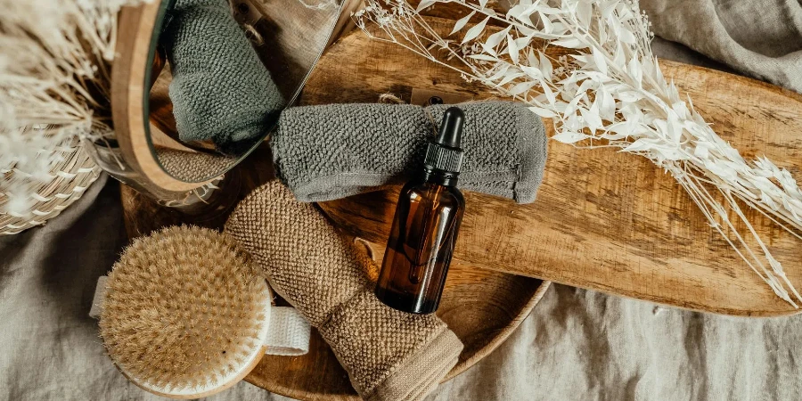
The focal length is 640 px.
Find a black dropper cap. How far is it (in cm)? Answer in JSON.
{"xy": [446, 149], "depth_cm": 34.8}
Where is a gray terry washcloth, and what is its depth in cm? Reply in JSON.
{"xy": [401, 147], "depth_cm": 36.8}
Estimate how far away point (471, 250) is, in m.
0.401
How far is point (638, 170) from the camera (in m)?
0.411
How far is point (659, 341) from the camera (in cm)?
49.1
